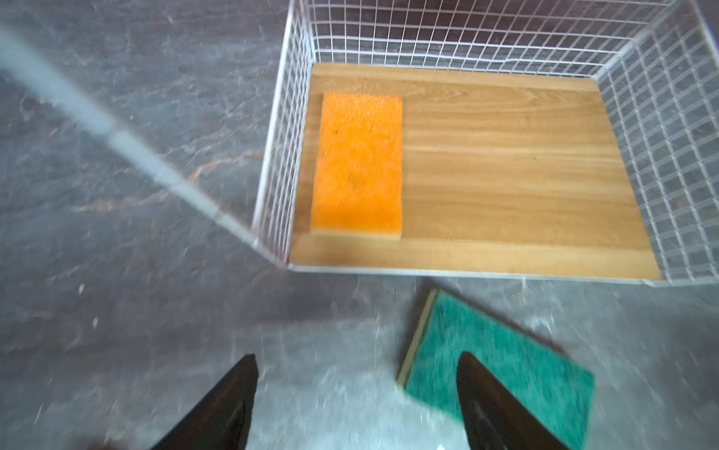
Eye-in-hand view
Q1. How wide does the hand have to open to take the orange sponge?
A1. The estimated width of the orange sponge is 6.7 centimeters.

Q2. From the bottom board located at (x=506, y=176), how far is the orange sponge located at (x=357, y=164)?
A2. The distance from the bottom board to the orange sponge is 13.2 centimeters.

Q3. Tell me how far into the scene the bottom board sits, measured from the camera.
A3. The estimated depth of the bottom board from the camera is 22.1 centimeters.

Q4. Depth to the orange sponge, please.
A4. The distance between the lens and the orange sponge is 19.7 centimeters.

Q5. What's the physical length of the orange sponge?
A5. The maximum extent of the orange sponge is roughly 11.7 centimeters.

